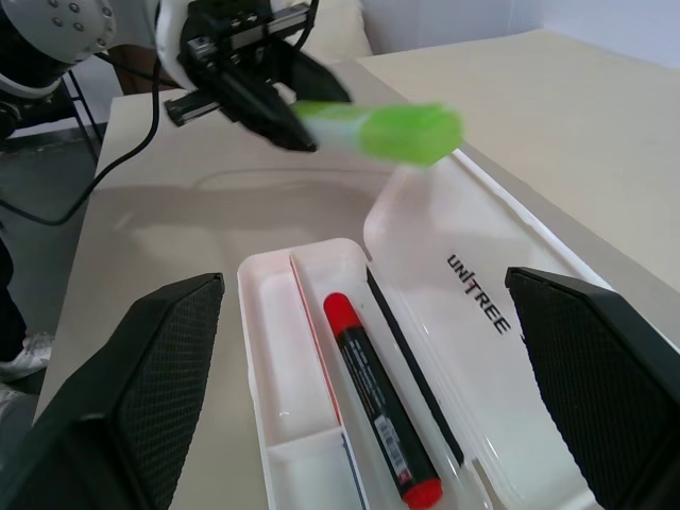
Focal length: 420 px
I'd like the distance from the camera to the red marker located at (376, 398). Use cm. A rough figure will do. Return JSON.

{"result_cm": 20}

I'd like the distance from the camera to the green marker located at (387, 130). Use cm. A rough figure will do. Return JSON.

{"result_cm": 17}

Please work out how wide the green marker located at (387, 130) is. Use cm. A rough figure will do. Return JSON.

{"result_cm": 2}

